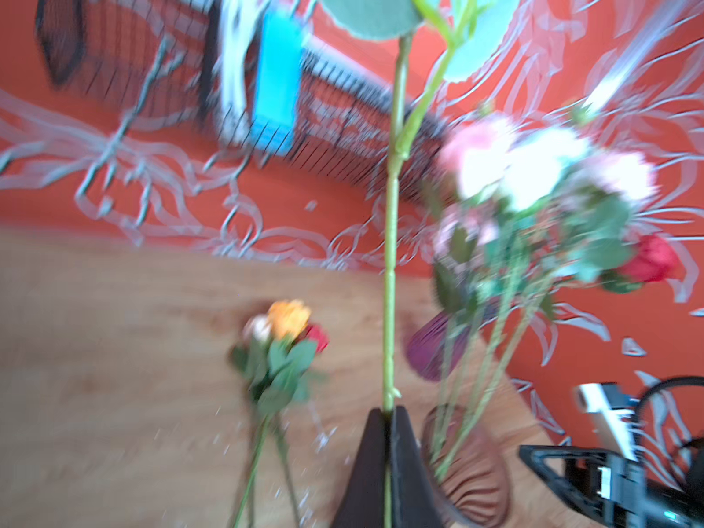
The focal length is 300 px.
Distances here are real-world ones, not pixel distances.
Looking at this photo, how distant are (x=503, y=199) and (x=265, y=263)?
20.74 inches

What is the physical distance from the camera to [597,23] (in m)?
0.557

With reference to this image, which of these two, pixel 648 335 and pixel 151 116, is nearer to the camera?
pixel 151 116

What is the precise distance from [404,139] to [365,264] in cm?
74.4

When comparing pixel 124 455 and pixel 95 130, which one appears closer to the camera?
pixel 124 455

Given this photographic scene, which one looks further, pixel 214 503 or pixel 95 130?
pixel 95 130

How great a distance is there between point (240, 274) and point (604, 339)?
0.821m

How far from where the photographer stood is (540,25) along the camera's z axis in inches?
20.71

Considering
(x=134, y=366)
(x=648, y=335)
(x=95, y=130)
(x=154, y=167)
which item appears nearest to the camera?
(x=134, y=366)

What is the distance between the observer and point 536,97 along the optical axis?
0.633 m

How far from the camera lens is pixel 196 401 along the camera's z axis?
42.4 cm

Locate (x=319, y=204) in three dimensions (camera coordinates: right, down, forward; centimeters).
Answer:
(-6.6, -12.4, 66.0)

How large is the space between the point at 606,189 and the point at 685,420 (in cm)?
59.1

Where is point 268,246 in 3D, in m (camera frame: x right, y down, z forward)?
(-0.181, -0.038, 0.689)

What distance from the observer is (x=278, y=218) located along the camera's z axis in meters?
0.651

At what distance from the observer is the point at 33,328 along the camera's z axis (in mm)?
412

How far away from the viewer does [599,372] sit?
25.21 inches

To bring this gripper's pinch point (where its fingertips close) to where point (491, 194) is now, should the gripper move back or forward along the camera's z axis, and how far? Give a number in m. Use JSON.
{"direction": "forward", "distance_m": 0.148}

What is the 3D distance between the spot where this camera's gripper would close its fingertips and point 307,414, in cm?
41.8

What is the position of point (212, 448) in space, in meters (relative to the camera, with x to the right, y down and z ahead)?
(-0.168, 0.211, 0.394)

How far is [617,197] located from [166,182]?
2.094 feet

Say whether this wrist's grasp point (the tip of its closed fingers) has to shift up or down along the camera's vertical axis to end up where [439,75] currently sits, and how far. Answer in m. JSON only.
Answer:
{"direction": "up", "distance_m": 0.096}

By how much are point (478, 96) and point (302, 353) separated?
0.589 meters

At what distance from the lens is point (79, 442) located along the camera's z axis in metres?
0.354

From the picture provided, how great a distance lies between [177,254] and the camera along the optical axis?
1.917ft

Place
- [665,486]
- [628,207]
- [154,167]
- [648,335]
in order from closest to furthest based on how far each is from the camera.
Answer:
1. [628,207]
2. [665,486]
3. [154,167]
4. [648,335]

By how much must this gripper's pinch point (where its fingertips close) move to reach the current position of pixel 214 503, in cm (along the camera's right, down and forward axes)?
(-16.0, 20.0, 26.2)
